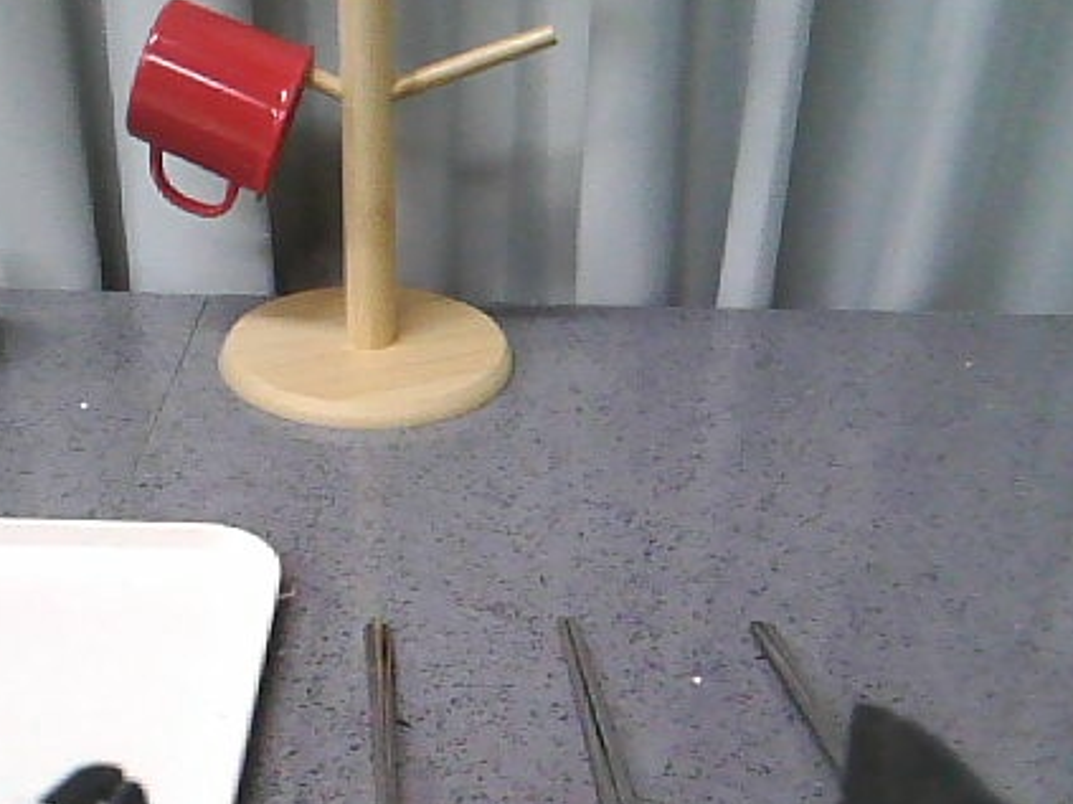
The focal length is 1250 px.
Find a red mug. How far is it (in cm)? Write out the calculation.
Pixel: (219, 82)
Edge pixels: (133, 86), (283, 140)
Span in the image = sqrt((283 - 133)**2 + (140 - 86)**2) = 159 px
Physical span ~ 6.8 cm
Distance from the camera = focal length * physical span / span in the image = 1250 * 6.8 / 159 = 53.5 cm
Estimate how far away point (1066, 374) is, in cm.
66.6
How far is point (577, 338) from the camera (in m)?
0.682
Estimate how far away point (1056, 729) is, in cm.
42.9
